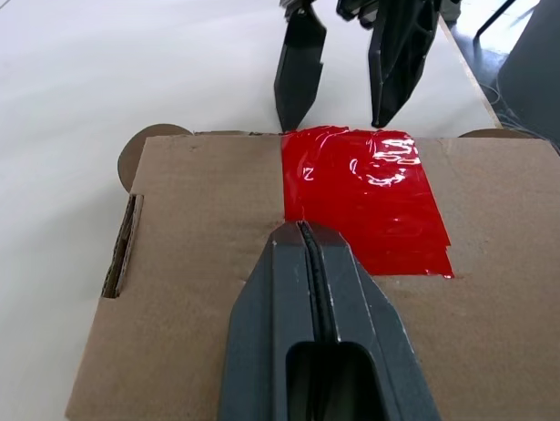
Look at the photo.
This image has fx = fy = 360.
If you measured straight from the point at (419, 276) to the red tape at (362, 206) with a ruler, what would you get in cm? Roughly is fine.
3 centimeters
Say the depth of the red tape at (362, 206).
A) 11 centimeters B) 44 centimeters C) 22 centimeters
A
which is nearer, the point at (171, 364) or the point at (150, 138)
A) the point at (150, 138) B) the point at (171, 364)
B
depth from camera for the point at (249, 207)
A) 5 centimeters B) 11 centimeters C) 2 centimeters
B
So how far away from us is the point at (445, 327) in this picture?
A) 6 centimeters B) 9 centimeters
B
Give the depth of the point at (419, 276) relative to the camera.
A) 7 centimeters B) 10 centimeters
B
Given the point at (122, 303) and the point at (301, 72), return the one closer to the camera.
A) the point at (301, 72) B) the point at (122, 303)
B
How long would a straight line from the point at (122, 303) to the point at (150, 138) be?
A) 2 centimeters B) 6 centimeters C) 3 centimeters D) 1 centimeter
B
